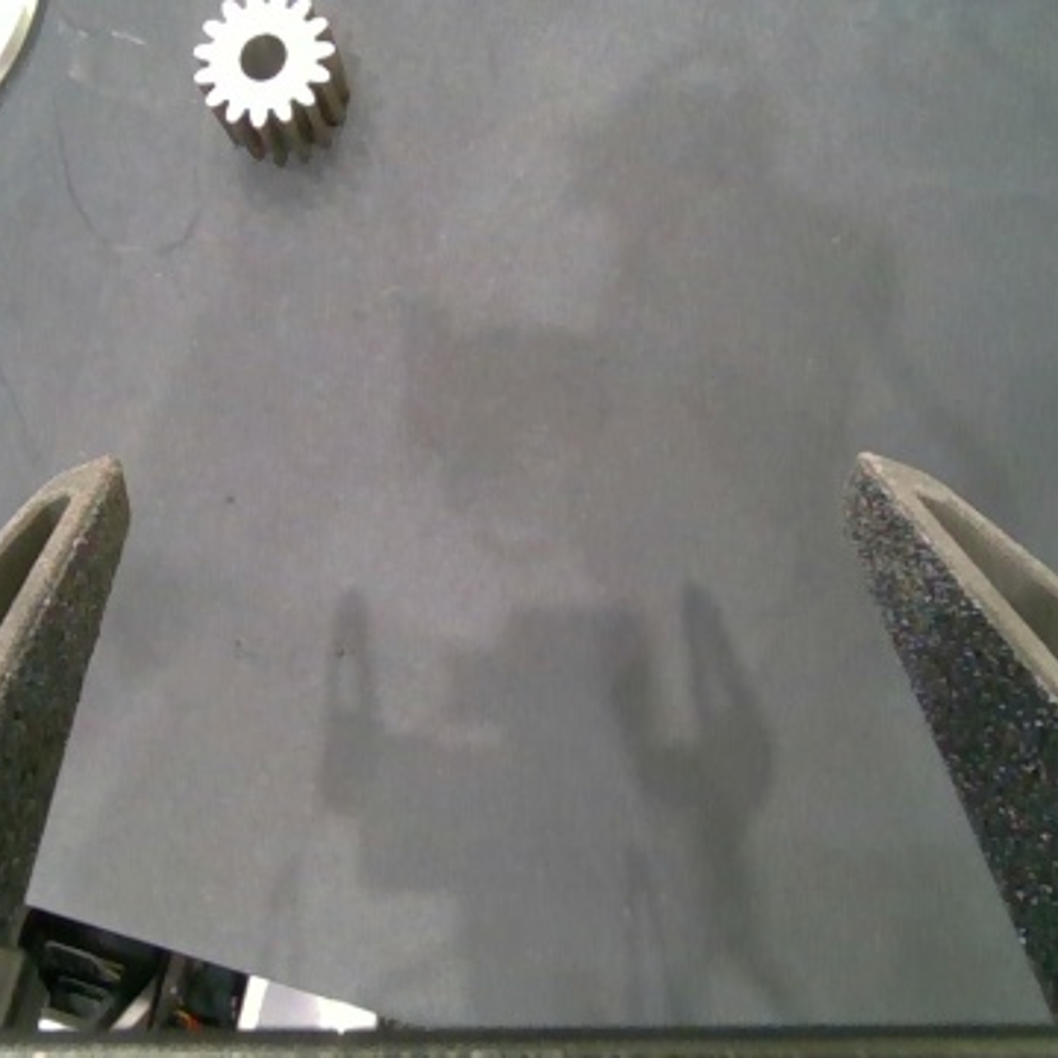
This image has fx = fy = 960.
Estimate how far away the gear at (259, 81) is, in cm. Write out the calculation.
True span ≈ 4.0 cm
Edges: (207, 100), (337, 53)
Span in the image = √((337 - 207)² + (100 - 53)²) = 138 px
Depth = focal length · true span / span in the image = 960 · 4.0 / 138 = 27.8 cm
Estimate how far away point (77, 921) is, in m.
0.299
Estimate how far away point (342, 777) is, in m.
0.289
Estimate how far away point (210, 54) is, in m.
0.280
